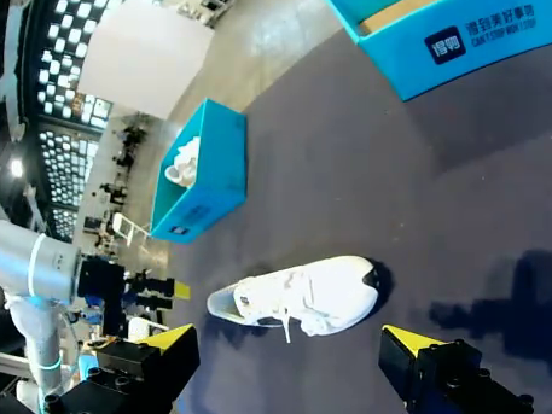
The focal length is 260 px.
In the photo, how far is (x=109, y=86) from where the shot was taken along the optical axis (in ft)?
15.176

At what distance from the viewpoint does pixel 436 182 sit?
0.288 metres

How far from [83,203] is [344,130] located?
815.4cm

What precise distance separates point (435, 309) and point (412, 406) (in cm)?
23.9

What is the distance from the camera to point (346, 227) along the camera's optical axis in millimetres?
383

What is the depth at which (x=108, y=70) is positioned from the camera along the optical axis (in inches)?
169.46

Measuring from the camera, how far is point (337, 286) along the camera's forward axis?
0.293 meters

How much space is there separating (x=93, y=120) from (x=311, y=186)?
8192 millimetres

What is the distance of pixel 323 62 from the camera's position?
53.5 centimetres

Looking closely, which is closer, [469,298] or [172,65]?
[469,298]

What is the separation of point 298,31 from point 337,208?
275.5 centimetres

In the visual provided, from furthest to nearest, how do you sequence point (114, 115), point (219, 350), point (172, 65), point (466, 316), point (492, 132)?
1. point (114, 115)
2. point (172, 65)
3. point (219, 350)
4. point (492, 132)
5. point (466, 316)

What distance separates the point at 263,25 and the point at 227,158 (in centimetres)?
368.7

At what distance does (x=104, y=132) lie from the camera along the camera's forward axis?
248.95 inches

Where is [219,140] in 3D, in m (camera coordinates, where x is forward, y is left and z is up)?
(0.634, 0.147, 0.174)

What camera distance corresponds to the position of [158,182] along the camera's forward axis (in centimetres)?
85.5

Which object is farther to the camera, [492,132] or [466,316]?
[492,132]

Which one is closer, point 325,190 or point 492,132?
point 492,132

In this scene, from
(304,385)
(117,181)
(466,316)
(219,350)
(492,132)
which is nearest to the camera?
(466,316)

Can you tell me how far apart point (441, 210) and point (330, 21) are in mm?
2522

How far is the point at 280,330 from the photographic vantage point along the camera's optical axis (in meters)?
0.427

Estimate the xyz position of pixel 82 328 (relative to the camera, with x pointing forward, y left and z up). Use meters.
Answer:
(4.451, 4.944, -2.826)

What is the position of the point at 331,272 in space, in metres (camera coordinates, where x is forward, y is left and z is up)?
(0.306, -0.070, -0.081)
